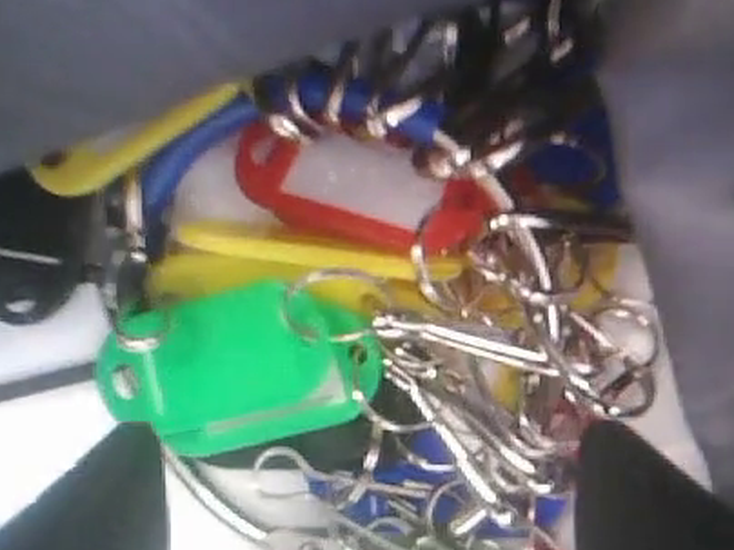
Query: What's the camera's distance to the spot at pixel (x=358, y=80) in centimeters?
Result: 14.5 cm
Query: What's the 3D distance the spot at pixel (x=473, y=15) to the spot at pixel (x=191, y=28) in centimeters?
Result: 5.1 cm
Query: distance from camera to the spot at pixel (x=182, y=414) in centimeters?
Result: 15.5 cm
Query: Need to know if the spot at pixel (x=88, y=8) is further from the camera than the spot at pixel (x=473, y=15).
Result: no
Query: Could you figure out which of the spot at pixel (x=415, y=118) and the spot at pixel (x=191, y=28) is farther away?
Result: the spot at pixel (x=415, y=118)
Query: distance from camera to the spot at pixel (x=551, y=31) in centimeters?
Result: 14.4 cm
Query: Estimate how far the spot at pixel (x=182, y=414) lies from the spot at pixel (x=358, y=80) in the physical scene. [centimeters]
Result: 6.4 cm
